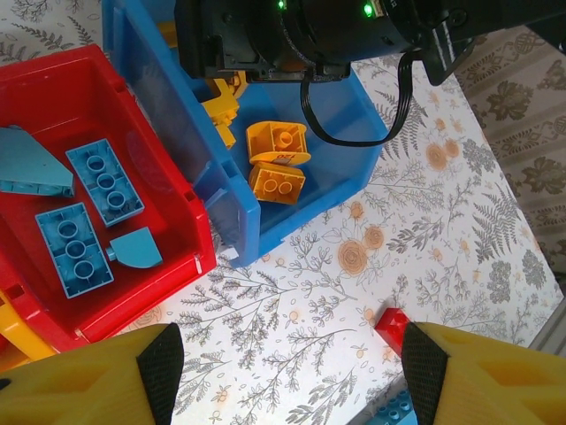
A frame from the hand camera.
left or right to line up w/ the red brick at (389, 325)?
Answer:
right
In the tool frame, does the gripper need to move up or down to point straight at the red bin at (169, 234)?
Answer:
down
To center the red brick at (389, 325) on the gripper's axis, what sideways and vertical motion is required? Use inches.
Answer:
4.3in to the right and 7.8in down
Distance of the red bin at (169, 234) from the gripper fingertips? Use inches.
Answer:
9.0in
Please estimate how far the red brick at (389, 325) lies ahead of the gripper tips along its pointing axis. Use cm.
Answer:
21.1cm
